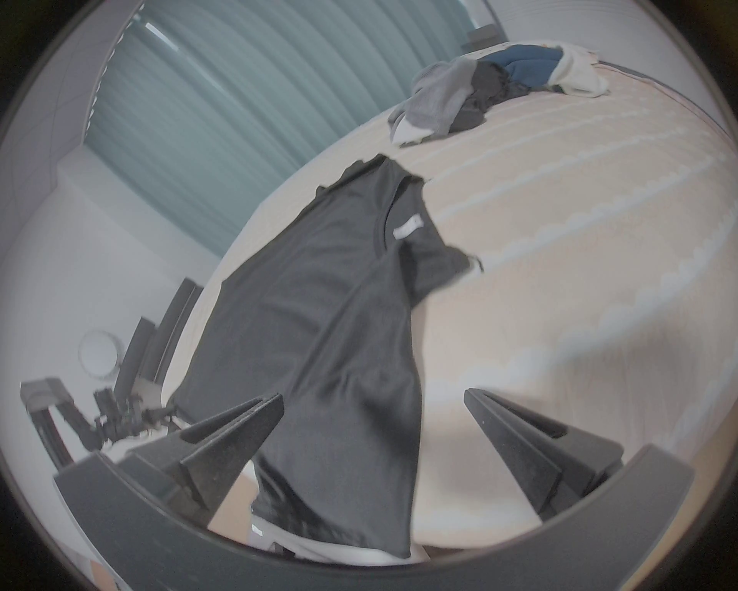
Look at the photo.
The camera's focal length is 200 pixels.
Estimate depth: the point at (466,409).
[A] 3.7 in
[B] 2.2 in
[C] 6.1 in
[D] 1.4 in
A
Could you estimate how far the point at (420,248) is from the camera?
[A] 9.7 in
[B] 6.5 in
B
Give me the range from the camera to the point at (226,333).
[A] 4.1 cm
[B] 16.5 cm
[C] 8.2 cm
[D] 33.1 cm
D
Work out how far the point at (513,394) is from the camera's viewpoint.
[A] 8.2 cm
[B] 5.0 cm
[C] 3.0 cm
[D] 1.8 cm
A
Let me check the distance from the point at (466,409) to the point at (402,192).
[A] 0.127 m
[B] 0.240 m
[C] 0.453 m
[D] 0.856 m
B
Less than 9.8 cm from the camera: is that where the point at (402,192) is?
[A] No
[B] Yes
A
